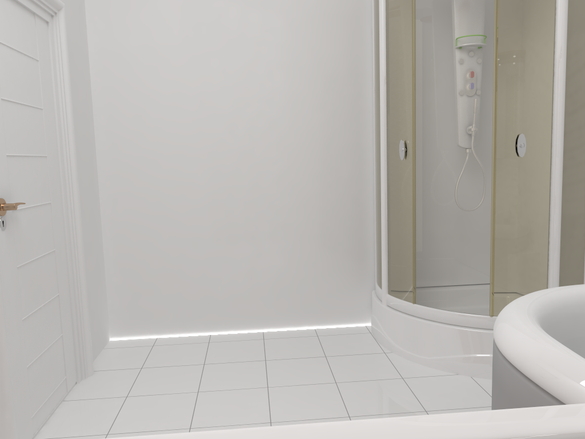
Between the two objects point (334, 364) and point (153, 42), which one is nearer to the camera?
point (334, 364)

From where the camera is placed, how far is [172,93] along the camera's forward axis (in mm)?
3037

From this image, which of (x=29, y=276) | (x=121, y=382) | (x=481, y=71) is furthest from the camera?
(x=481, y=71)

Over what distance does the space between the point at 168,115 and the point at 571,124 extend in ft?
7.09

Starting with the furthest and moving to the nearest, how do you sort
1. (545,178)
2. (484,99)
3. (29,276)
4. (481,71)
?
(484,99), (481,71), (545,178), (29,276)

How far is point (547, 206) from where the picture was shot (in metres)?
2.37

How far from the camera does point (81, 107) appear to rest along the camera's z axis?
110 inches

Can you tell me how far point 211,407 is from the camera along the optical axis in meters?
2.27

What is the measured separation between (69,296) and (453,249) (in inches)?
89.9

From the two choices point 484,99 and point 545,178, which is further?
point 484,99

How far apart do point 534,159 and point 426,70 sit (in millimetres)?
1055

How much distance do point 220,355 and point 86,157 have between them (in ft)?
4.42

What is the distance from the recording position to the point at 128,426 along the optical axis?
2.12 m

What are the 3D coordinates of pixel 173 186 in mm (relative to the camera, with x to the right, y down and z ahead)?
(-729, -204, 3100)

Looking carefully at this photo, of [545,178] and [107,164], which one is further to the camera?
[107,164]

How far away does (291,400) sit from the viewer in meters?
2.30

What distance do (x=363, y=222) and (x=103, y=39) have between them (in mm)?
1915

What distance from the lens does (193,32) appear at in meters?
3.01

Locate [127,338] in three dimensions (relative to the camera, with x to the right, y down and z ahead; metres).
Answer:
(-1.04, 0.75, 3.18)

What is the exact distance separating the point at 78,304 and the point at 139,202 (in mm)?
772

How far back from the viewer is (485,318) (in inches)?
96.9

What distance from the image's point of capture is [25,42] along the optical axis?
2.12 m

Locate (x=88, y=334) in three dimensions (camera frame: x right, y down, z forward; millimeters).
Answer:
(-1055, 595, 2616)
